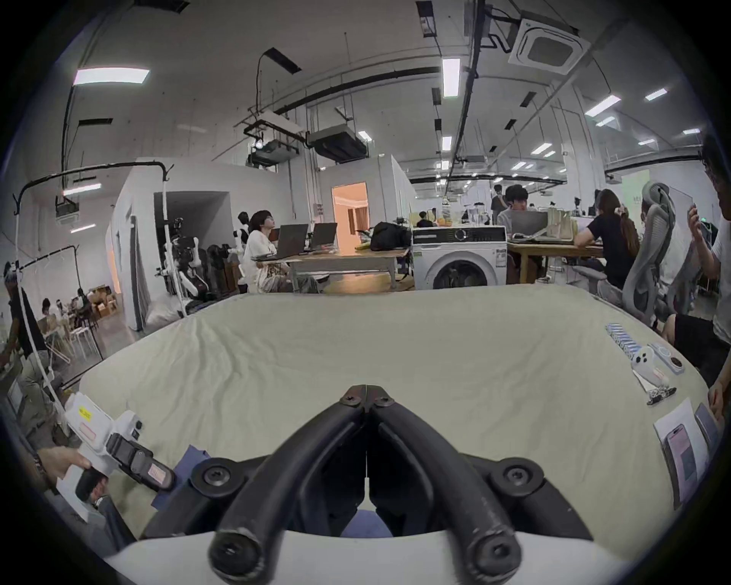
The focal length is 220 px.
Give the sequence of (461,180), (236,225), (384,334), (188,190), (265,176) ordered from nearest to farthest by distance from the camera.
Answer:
(384,334), (188,190), (236,225), (265,176), (461,180)

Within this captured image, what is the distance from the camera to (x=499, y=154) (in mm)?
5603

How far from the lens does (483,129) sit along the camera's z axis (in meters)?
5.284

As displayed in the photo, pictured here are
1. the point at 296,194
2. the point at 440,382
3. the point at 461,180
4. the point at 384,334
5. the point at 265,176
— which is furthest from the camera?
the point at 461,180

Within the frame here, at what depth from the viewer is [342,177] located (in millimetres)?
5811

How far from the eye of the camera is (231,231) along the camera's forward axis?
424.3cm

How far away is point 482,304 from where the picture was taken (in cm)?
70.2

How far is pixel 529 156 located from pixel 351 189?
253.64 inches

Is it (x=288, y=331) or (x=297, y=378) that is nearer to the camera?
(x=297, y=378)

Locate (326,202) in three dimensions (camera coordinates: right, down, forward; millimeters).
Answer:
(-1187, -2731, 6110)

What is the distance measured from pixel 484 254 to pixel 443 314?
70.6cm

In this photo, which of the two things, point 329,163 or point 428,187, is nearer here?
point 329,163

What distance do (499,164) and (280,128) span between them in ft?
23.069

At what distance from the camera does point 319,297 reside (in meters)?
1.057

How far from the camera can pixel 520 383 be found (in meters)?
0.307

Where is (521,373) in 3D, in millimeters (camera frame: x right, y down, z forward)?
(302, 157, 330)

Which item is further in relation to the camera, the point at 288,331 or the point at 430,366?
the point at 288,331

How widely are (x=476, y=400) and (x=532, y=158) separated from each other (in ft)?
29.162

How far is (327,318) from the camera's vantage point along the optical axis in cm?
74.4

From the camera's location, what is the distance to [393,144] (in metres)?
6.133

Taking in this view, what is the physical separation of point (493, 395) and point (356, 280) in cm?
181.3

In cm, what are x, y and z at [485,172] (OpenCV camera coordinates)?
(427.7, -427.4, 616.9)

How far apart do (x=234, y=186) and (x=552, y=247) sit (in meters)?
5.699
